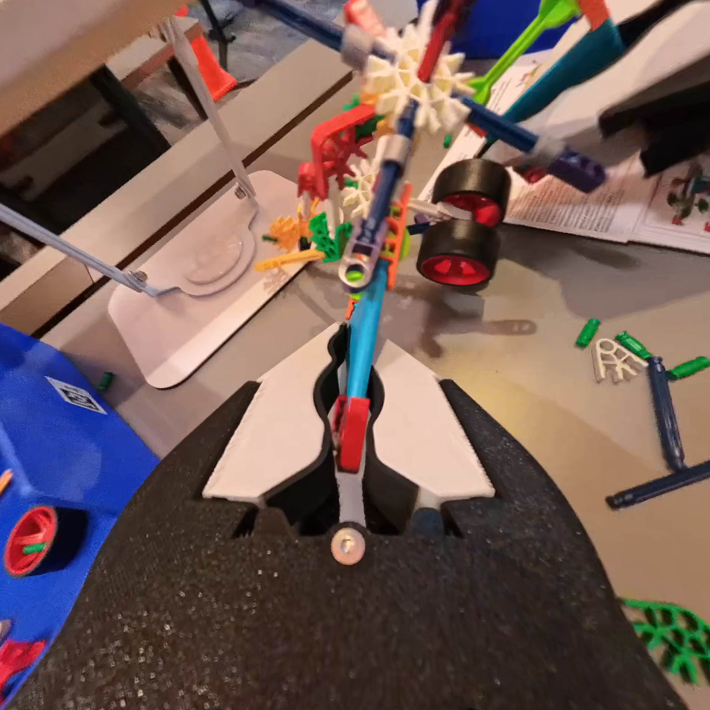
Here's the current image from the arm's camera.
How much distance separates the camera from the spot at pixel [375, 254]? Tell me briefly.
Close to 91 millimetres.
What's the range from the camera to the spot at pixel [267, 291]? Tell me briefly.
I'd estimate 254 millimetres.
What depth would a depth sensor at the camera report for the spot at pixel [669, 46]? Tell me briefly.
It's roughly 115 millimetres from the lens.
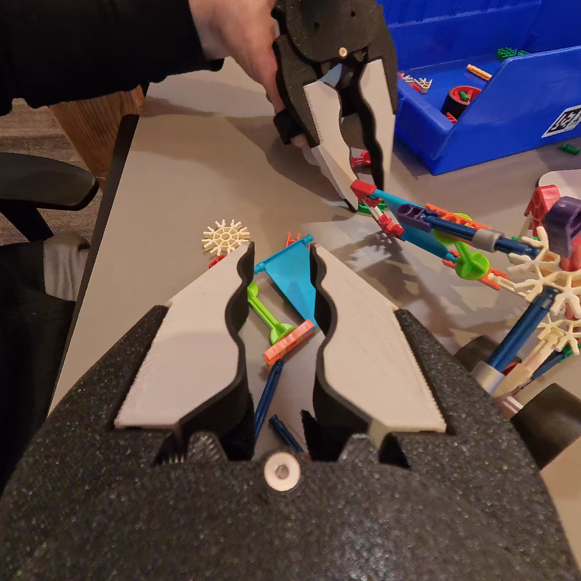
How much distance separates the camera from the spot at pixel [531, 114]? Tell me briefly.
Close to 253 millimetres.
What's the range from the camera to the spot at pixel [522, 161]? Tell me briefly.
I'd estimate 300 millimetres.
What depth would a depth sensor at the camera report for the spot at pixel [306, 235]? Tell me briefly.
It's roughly 250 millimetres from the lens.
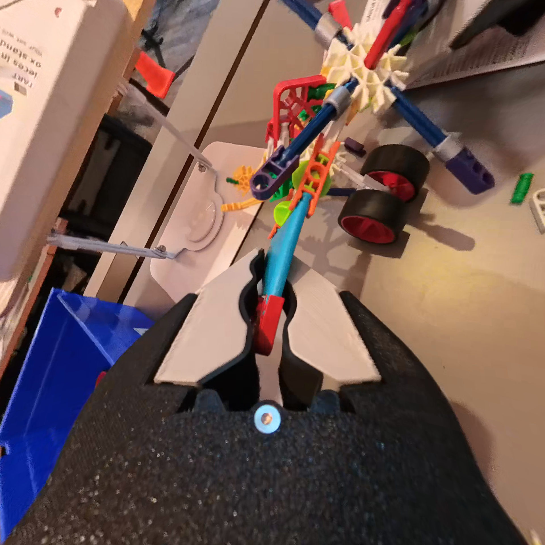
How much distance separates the camera from the spot at pixel [26, 521]? Tell me briefly.
Close to 41 millimetres.
What's the range from the camera to the spot at pixel [276, 285]? Tell me briefly.
I'd estimate 93 millimetres.
What depth would a depth sensor at the camera report for the spot at pixel [332, 52]? Tell me briefly.
It's roughly 105 millimetres from the lens.
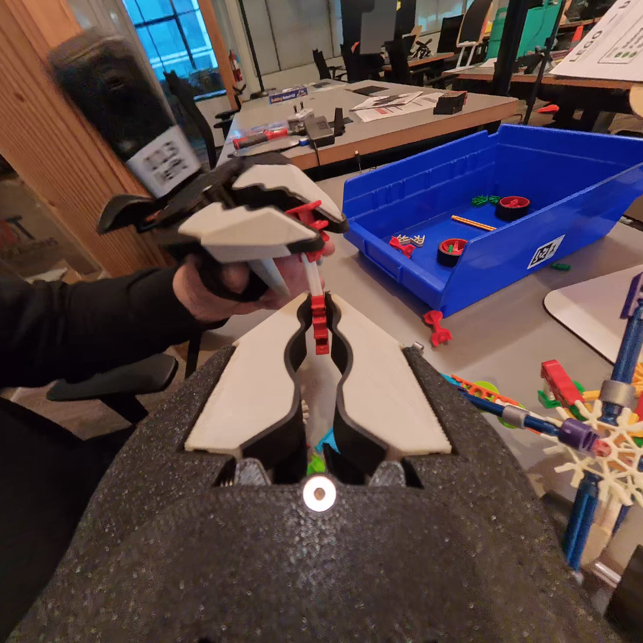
How much distance separates the camera from the spot at pixel [172, 32]? Tell me briefly.
Close to 4364 millimetres.
What's the range from the camera to the spot at pixel [173, 245]? Tell me briefly.
I'd estimate 145 millimetres.
What depth would a depth sensor at the camera report for the spot at pixel [607, 208]? Tell me briefly.
It's roughly 293 millimetres from the lens.
